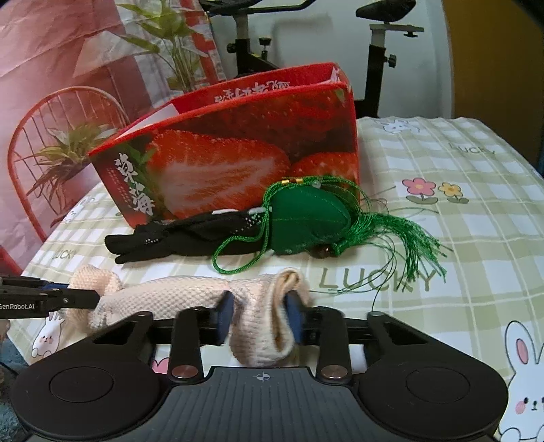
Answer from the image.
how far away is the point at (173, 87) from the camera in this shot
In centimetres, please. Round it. 77 cm or so.
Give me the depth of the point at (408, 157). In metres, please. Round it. Roughly 0.30 m from the viewpoint.
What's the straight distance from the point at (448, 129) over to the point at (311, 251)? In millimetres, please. Looks like 396 mm.
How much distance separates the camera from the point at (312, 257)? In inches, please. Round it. Depth: 9 in.
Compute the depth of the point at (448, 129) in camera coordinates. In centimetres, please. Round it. Maybe 35 cm.
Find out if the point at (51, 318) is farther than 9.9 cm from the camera yes
